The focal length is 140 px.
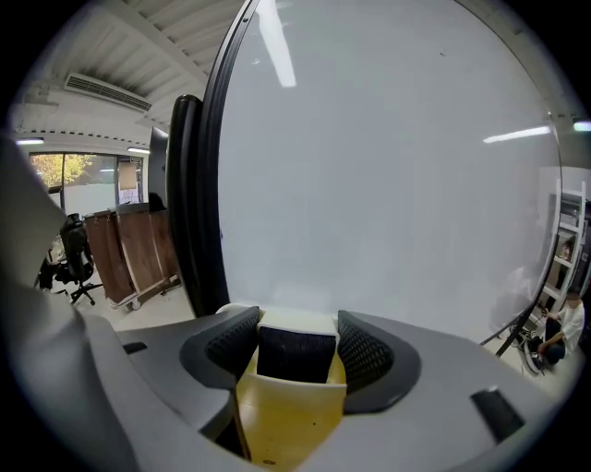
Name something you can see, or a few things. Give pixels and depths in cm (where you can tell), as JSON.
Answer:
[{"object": "yellow box", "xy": [286, 416]}, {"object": "eraser", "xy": [296, 348], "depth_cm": 8.1}, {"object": "dark frame post", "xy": [189, 203], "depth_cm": 8.7}]

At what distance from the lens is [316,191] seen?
0.085 meters

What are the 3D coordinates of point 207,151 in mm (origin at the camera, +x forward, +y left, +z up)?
(79, 63, 60)

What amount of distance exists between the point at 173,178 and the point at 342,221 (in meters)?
0.127

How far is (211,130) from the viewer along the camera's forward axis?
7.5 centimetres

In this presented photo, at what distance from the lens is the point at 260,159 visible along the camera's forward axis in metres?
0.084

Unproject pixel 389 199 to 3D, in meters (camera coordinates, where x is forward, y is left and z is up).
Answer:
(0.081, -0.062, 0.025)

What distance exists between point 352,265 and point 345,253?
1.0 centimetres

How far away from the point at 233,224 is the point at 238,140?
62 mm

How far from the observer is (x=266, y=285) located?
0.102 meters

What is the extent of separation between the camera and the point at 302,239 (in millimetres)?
94

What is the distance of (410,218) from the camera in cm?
8.2

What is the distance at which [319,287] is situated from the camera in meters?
0.098

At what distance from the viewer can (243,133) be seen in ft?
0.262

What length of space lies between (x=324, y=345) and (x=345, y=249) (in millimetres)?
71
